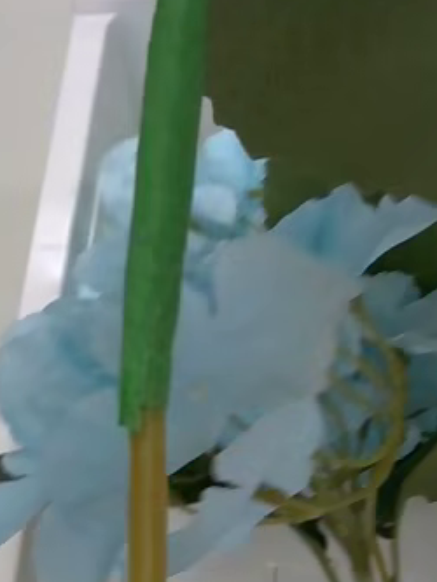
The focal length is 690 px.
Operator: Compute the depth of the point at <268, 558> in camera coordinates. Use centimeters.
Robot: It's about 31.1 centimeters away.
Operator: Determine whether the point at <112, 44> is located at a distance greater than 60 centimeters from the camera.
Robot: No
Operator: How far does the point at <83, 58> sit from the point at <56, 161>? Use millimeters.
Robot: Around 51 millimeters, point to point.
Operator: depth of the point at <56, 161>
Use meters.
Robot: Depth: 0.281 meters.
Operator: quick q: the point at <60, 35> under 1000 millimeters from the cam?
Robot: Yes
